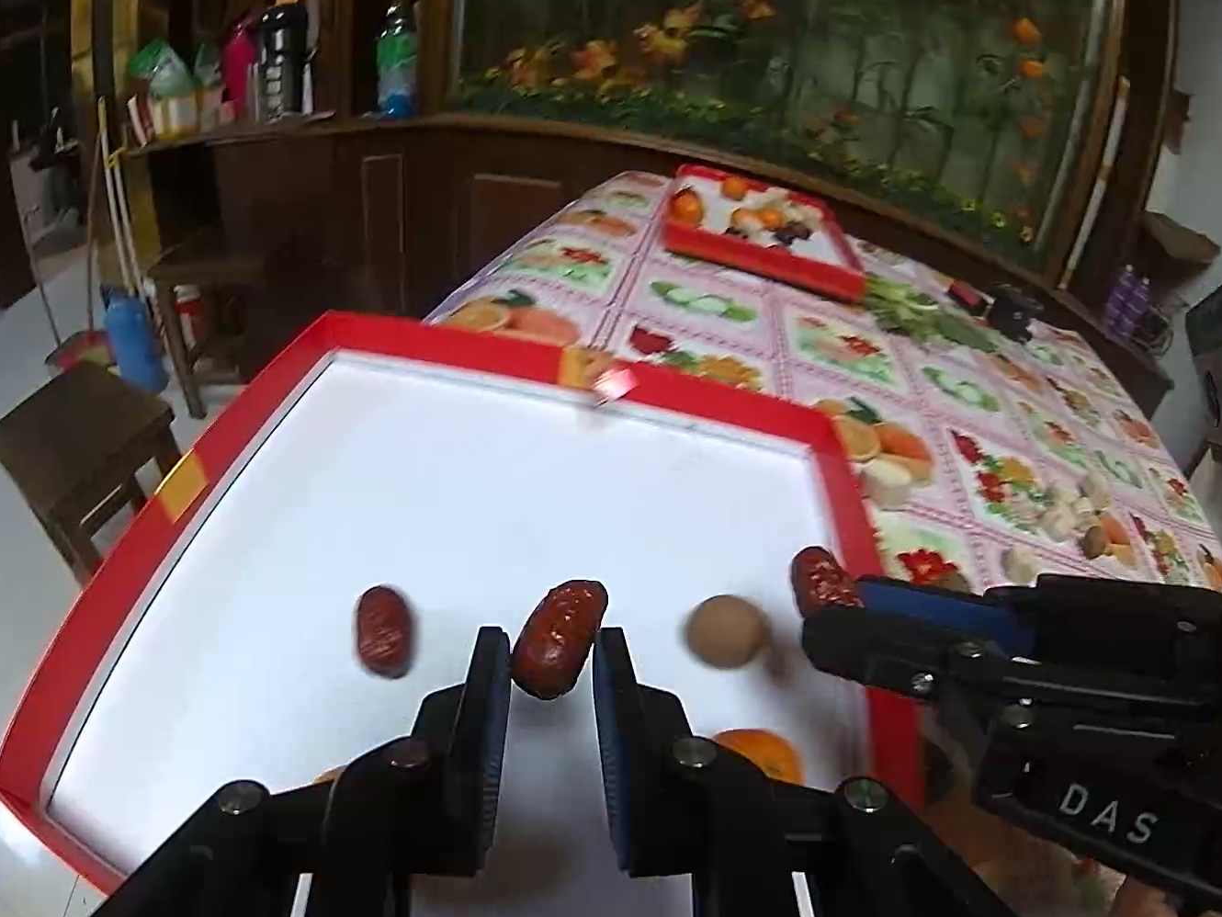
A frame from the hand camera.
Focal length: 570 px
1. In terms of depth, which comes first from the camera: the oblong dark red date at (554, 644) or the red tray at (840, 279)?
the oblong dark red date
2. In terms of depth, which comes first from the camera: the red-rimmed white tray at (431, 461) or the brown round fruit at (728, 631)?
the brown round fruit
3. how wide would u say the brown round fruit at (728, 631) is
0.024 metres
